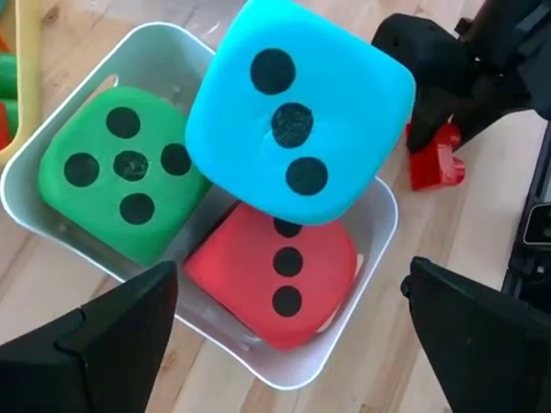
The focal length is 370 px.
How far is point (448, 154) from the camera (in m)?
0.31
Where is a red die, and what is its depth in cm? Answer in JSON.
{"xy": [281, 273], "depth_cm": 20.7}
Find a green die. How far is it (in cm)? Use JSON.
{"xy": [119, 172], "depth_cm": 19.4}
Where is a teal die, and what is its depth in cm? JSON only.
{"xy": [296, 113], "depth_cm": 14.7}
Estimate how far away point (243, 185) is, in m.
0.16
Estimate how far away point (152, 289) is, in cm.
8.6
